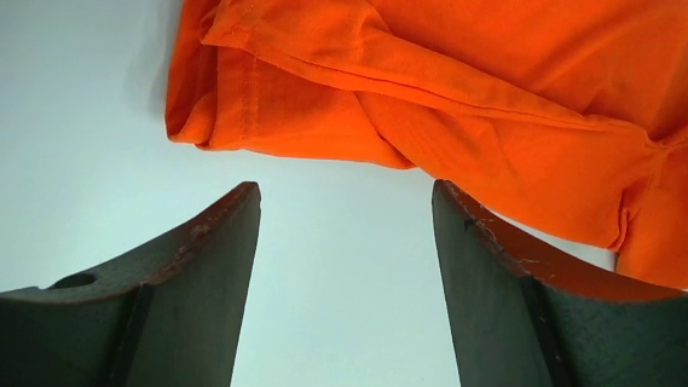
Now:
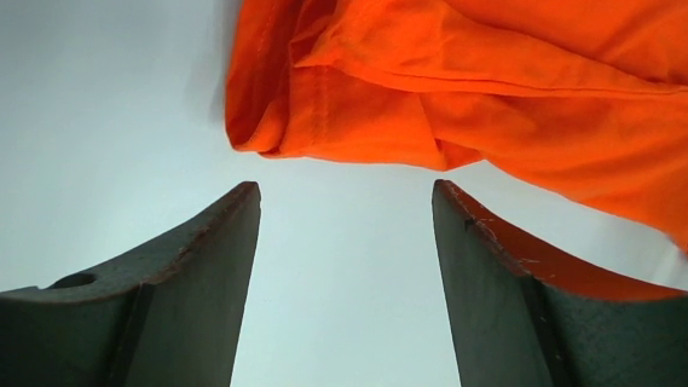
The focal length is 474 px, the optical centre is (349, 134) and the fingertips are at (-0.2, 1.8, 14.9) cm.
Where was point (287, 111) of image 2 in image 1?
[216, 103]
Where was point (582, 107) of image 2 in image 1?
[515, 128]
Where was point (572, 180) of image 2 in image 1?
[506, 196]
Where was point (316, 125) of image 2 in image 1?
[246, 119]
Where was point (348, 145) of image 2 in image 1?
[282, 140]
